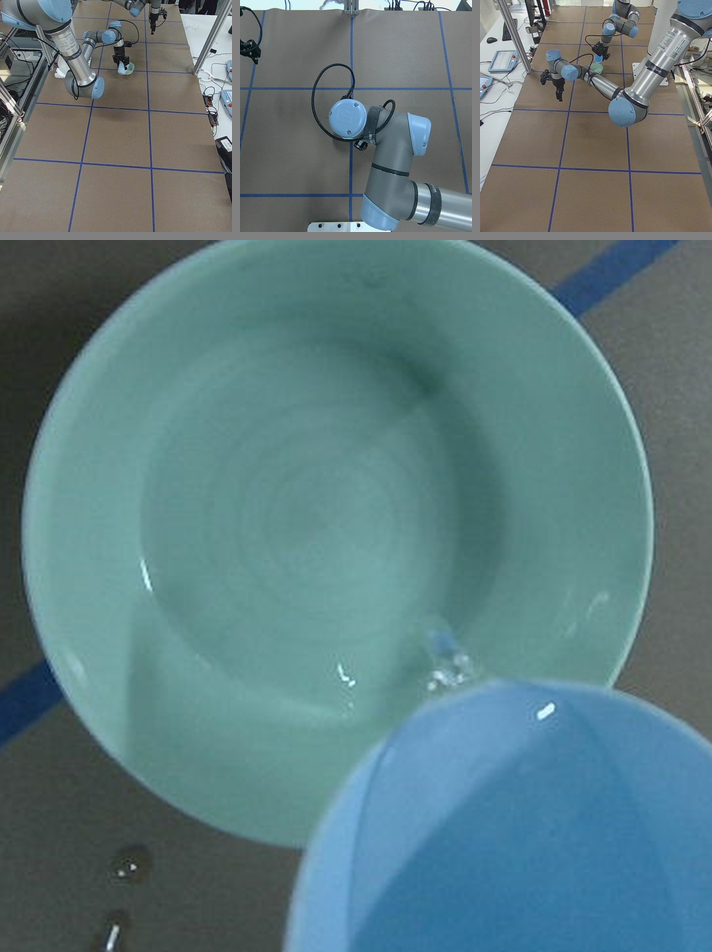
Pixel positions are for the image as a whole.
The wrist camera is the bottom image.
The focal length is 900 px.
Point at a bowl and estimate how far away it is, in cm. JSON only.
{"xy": [327, 516], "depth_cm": 20.8}
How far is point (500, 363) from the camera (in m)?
0.20
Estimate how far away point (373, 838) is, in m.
0.17
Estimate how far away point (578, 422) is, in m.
0.19
